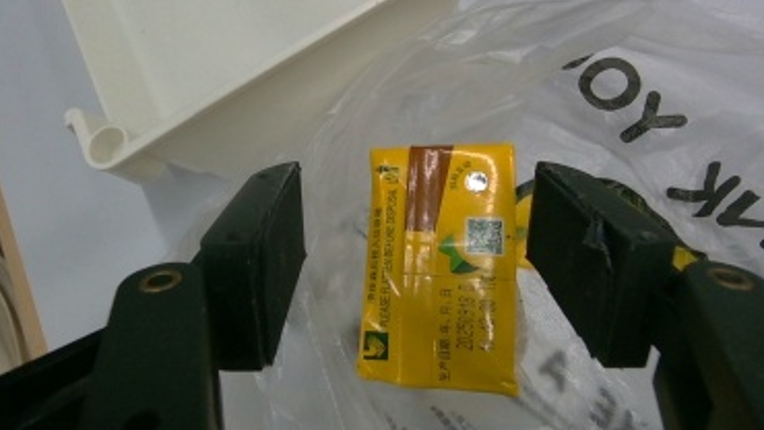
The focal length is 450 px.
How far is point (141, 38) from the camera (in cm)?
29.1
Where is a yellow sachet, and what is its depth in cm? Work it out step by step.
Position in the image: (440, 265)
Endpoints: (437, 386), (441, 144)
Size in the image = √((441 - 437)² + (386 - 144)²) = 242 px
True size ≈ 6.2 cm
Distance from the camera = focal length · true size / size in the image = 450 · 6.2 / 242 = 11.5 cm
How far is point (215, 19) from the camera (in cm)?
28.6
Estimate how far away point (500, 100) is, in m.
0.235
